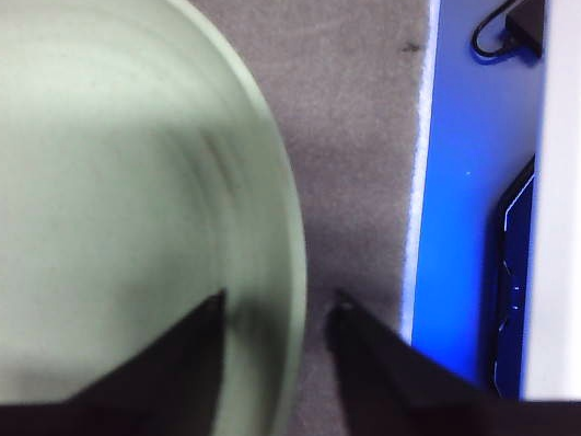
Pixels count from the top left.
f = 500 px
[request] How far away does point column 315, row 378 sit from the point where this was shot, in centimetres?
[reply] 23.7 centimetres
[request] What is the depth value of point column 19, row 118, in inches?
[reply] 6.2 inches
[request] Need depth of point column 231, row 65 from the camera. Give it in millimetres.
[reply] 127 millimetres
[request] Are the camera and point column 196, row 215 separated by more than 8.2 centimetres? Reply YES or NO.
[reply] YES
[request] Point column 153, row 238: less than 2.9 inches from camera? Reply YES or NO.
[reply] NO
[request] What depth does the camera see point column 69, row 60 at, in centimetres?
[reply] 15.1 centimetres
